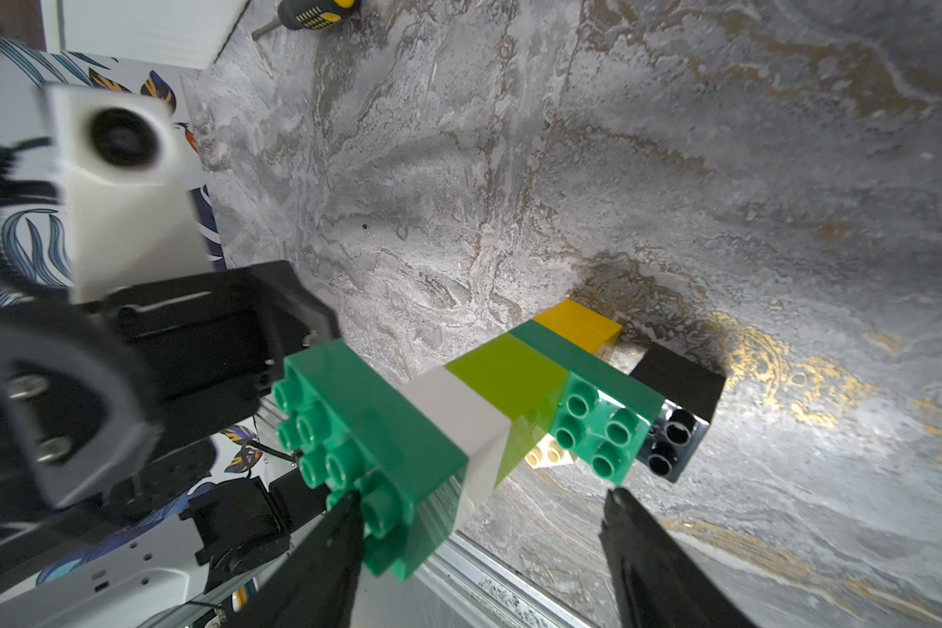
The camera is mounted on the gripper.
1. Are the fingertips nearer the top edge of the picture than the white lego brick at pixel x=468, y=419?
no
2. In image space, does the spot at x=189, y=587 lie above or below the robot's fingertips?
below
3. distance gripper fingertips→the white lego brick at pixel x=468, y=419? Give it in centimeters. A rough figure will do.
2 centimeters
